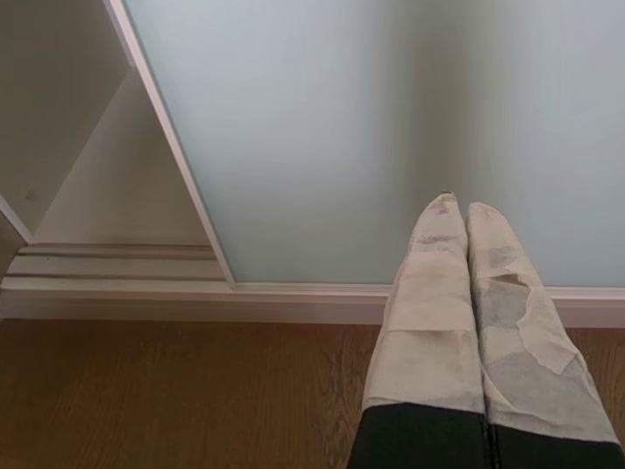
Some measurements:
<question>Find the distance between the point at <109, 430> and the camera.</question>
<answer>That's 89 cm.</answer>
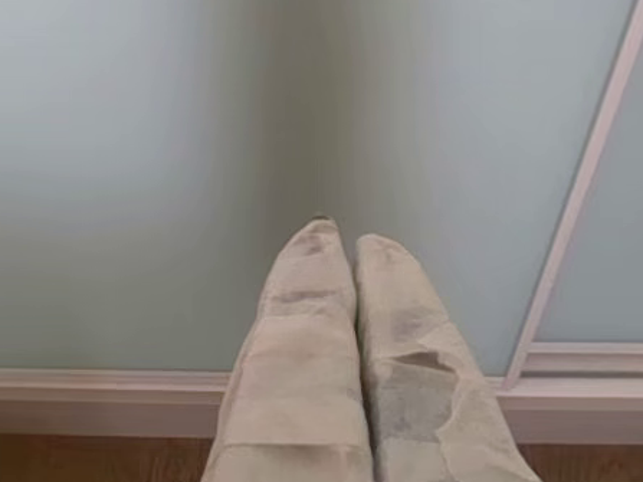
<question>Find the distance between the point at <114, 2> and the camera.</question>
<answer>That's 60 cm.</answer>
